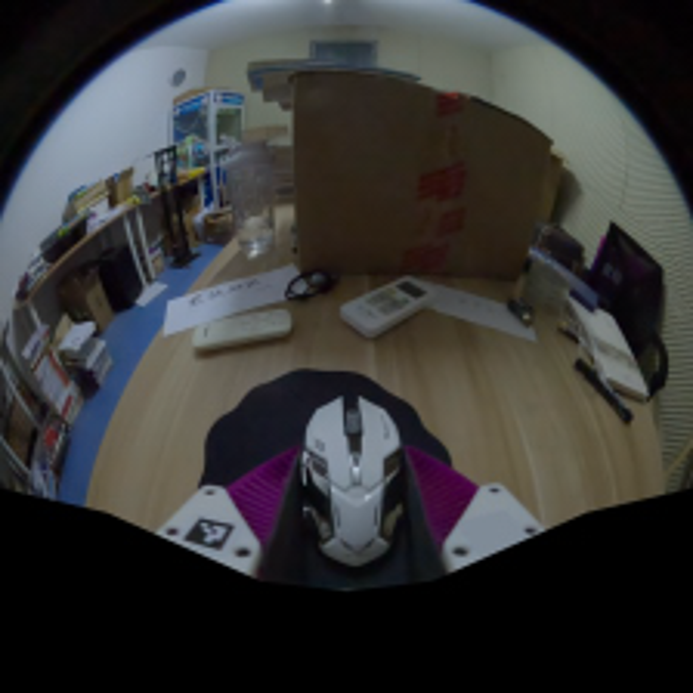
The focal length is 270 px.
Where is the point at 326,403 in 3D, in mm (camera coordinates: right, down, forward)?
(-18, 52, 239)

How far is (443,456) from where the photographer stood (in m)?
0.202

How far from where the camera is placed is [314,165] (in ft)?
0.939

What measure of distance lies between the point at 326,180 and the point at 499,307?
12.26 inches

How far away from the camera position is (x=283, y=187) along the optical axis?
73.4 centimetres

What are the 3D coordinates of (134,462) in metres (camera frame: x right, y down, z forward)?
(-0.200, 0.110, 0.174)

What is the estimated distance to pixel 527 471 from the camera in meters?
0.184

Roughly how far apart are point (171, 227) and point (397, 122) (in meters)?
2.456

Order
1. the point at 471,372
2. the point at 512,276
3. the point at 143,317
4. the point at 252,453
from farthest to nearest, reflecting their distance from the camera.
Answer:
1. the point at 143,317
2. the point at 512,276
3. the point at 471,372
4. the point at 252,453

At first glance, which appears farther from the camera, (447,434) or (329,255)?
(329,255)

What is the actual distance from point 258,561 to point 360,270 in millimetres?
396

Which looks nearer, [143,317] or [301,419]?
[301,419]

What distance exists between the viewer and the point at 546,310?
37.8 cm

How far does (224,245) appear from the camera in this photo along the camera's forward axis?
7.741ft

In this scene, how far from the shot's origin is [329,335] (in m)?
0.309

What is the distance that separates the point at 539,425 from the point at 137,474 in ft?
1.305

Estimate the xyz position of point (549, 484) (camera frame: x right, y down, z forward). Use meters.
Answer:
(0.188, 0.129, 0.170)

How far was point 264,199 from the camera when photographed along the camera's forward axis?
399 mm

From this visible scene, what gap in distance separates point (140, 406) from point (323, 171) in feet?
1.157

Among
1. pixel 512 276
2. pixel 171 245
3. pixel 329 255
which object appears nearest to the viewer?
pixel 329 255

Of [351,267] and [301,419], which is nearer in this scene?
[301,419]

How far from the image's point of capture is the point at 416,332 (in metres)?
0.317

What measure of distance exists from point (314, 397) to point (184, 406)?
133 mm
